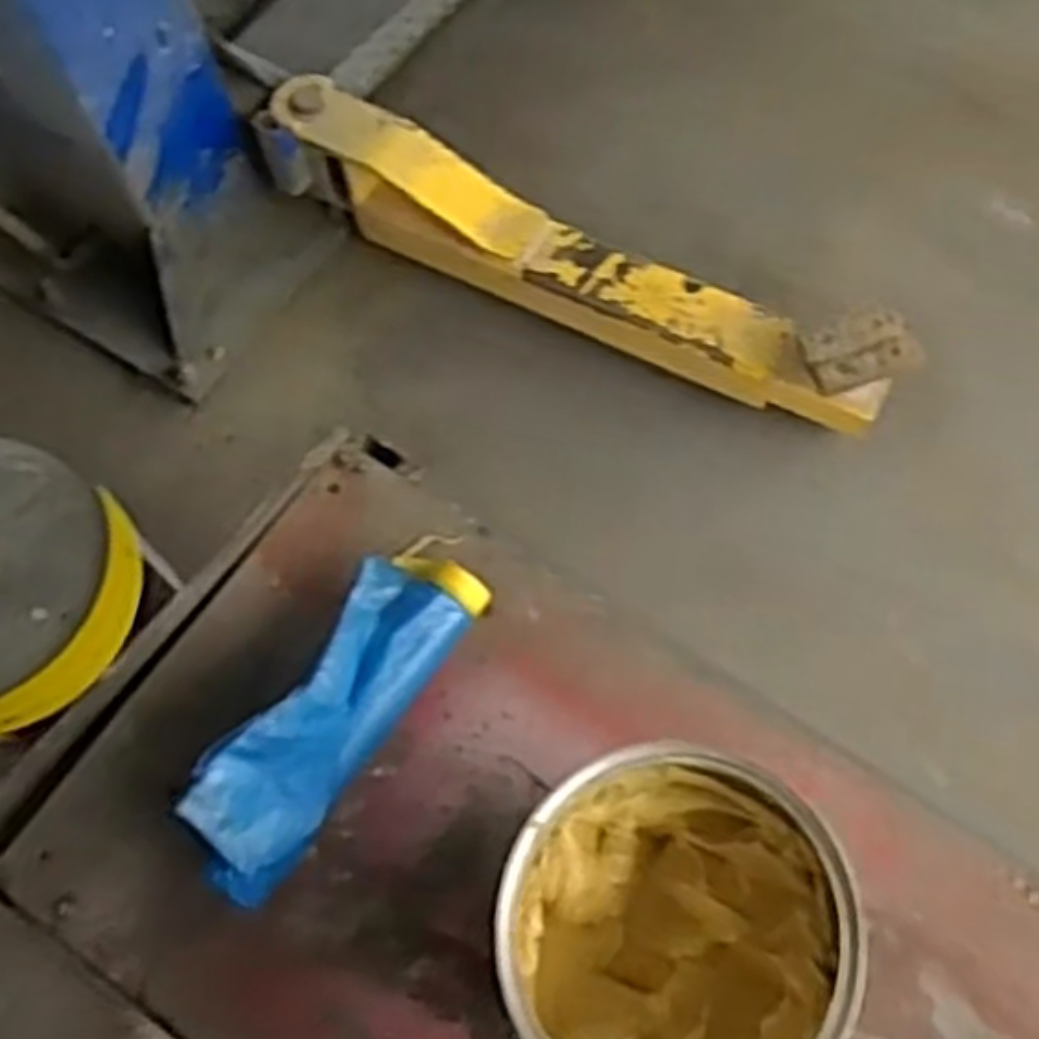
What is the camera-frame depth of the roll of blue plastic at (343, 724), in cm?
68.1
